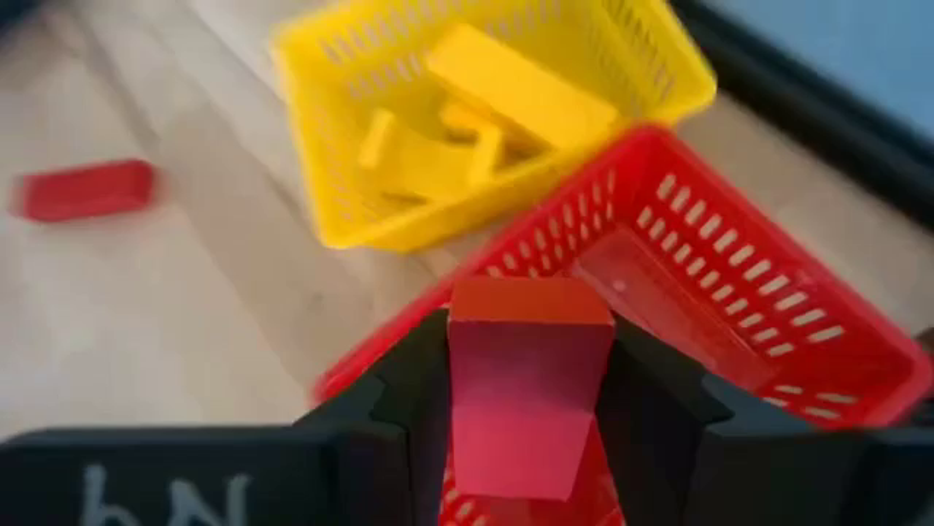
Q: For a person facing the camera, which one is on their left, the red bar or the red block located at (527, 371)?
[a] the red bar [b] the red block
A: b
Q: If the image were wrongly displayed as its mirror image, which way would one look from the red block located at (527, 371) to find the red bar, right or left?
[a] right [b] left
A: a
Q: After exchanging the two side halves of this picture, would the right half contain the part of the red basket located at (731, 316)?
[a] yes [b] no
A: b
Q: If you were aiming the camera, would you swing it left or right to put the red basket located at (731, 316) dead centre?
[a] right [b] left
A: a
